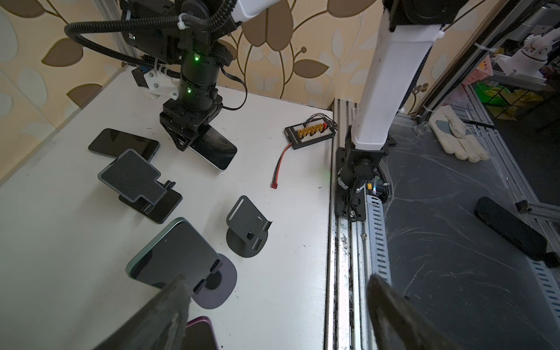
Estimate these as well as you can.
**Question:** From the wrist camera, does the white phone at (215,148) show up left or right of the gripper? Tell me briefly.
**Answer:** Looks like left.

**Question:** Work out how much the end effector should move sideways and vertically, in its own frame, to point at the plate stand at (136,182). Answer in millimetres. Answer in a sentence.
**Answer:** The in-plane displacement from the gripper axis to the plate stand at (136,182) amounts to 253 millimetres left and 81 millimetres down.

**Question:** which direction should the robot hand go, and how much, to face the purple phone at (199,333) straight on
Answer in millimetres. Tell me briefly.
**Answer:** Approximately 89 millimetres left and 159 millimetres down.

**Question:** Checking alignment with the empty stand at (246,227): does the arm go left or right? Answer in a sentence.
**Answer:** Pretty sure it's left.

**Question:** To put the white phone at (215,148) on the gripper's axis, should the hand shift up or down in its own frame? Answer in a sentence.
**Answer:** For pointing at the white phone at (215,148), the required vertical shift in the gripper's frame is down.

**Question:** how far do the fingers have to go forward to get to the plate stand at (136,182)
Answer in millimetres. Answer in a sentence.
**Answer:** The plate stand at (136,182) is 240 millimetres ahead.

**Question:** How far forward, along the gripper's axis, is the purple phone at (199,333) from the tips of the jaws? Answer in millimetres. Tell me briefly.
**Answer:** 56 millimetres or so.

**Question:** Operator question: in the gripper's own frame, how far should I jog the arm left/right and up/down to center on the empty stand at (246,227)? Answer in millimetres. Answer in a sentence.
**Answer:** The alignment correction needed for the empty stand at (246,227) in the tool frame is 58 millimetres left and 147 millimetres down.

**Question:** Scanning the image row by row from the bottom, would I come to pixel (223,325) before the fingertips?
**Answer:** Yes.

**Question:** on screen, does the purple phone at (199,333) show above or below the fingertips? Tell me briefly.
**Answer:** In the shot, the purple phone at (199,333) is below the fingertips.

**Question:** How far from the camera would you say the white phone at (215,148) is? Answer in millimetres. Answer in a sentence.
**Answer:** It's 429 millimetres away.

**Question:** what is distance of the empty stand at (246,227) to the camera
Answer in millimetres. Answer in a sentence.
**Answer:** The camera is 345 millimetres from the empty stand at (246,227).

